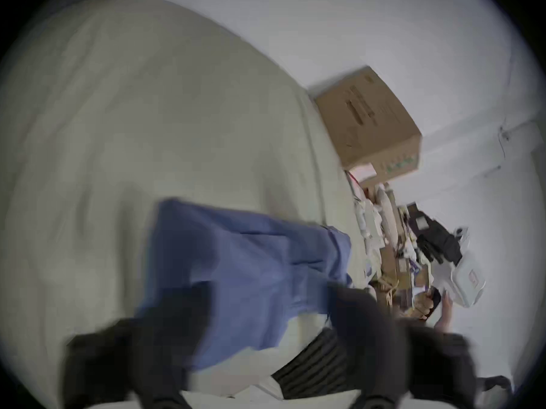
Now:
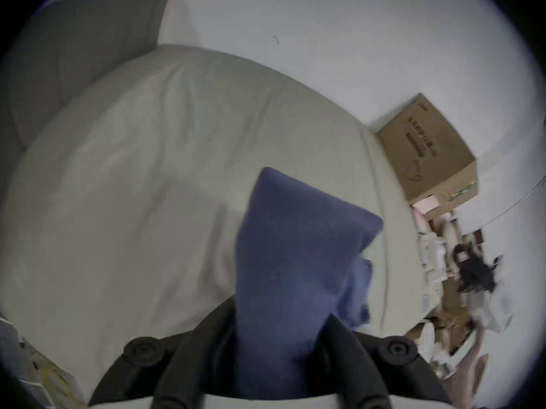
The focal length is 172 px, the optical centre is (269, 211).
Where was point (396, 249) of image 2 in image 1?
[333, 213]
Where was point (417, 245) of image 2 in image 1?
[355, 211]
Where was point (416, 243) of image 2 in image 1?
[353, 209]
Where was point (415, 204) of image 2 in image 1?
[351, 170]
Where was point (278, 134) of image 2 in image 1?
[195, 75]
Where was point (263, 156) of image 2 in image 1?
[168, 95]
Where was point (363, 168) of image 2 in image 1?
[297, 125]
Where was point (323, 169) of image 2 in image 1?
[247, 117]
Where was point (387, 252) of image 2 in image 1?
[324, 216]
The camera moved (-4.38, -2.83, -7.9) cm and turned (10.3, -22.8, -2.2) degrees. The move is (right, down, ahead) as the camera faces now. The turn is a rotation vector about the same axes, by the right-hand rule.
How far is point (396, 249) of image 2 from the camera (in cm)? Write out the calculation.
In image 1: (333, 213)
Lens distortion: too large to triangulate
Estimated depth ≈ 48.3 cm
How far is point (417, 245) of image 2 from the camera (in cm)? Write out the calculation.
In image 1: (355, 211)
Lens distortion: too large to triangulate
Estimated depth ≈ 62.9 cm
